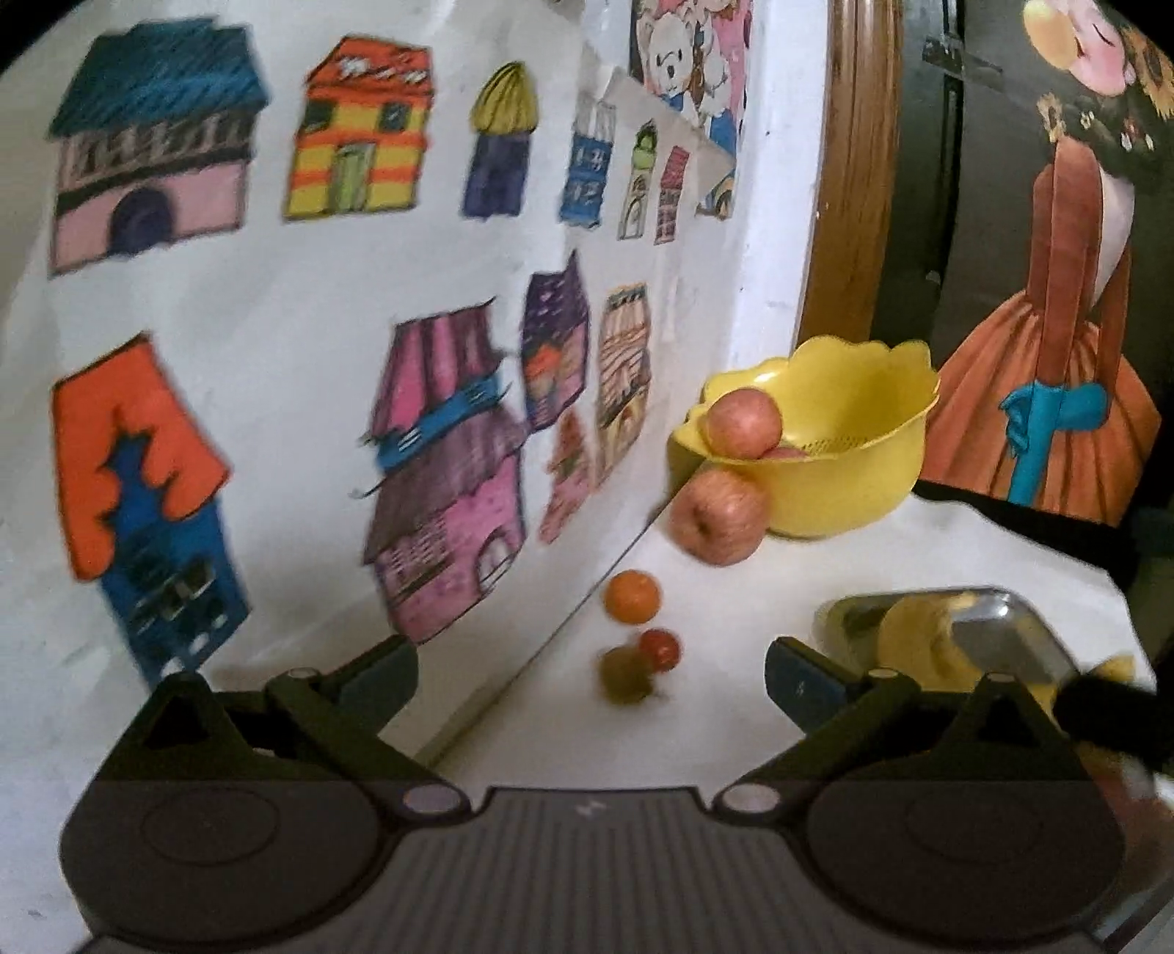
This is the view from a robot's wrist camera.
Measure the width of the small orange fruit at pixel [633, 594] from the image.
33 mm
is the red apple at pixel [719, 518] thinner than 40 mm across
nope
